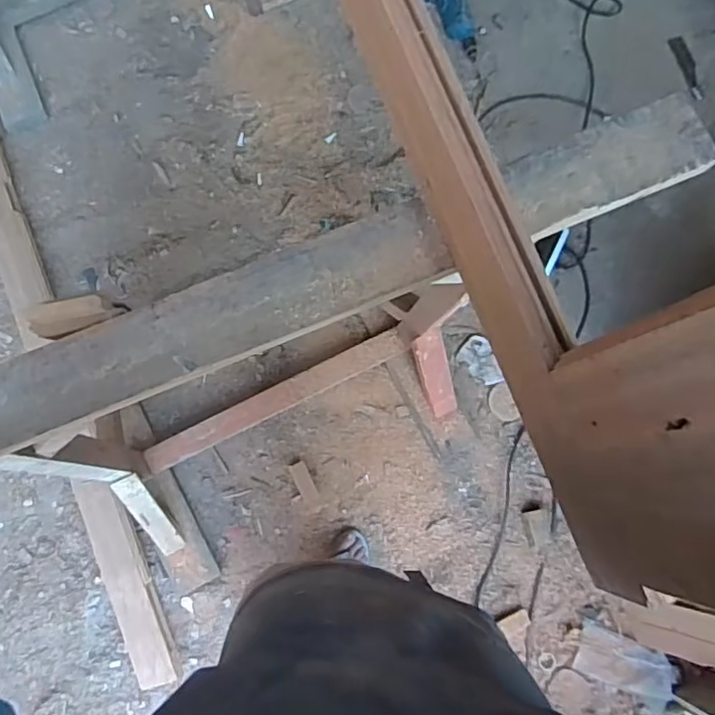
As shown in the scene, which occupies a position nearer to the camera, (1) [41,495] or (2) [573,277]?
(1) [41,495]

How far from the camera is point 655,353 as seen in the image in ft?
1.314

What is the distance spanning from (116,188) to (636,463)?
145.8cm

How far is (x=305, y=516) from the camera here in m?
1.417

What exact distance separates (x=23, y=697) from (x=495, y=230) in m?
1.440

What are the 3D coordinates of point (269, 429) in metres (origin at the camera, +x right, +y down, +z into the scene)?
(-0.213, 0.174, 1.431)

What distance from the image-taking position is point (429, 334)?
1319 mm

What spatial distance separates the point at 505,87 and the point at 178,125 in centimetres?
89.9

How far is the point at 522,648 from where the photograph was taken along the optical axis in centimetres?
145.2

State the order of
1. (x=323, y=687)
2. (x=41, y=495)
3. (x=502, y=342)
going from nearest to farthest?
(x=323, y=687), (x=502, y=342), (x=41, y=495)

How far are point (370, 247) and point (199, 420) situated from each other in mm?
945

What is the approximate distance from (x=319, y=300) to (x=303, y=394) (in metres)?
0.823

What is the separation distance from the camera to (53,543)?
1.346 m

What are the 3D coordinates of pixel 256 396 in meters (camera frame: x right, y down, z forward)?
(-0.246, 0.095, 1.429)

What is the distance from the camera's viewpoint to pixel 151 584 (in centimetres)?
130.3

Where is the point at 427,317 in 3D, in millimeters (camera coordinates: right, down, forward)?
(141, -80, 1303)

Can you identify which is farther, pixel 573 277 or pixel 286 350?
pixel 573 277

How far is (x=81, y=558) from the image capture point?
133.5 centimetres

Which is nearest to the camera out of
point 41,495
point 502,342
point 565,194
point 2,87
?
point 502,342

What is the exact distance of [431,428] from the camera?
146.6cm

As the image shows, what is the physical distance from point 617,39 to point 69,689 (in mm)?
2245

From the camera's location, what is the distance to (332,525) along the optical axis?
1.423 m

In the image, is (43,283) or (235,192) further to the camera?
(235,192)
